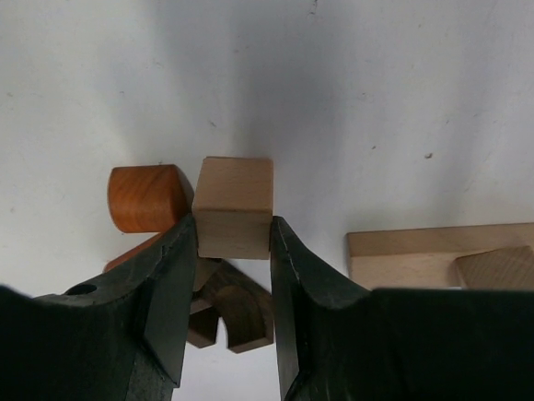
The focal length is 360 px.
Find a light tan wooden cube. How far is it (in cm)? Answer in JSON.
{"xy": [233, 200], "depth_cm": 13.5}
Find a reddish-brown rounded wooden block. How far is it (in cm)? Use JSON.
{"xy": [145, 198], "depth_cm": 15.4}
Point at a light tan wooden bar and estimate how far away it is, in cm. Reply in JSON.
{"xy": [433, 252], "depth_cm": 16.4}
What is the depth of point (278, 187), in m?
0.162
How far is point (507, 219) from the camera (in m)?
0.164
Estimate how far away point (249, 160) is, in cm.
14.9
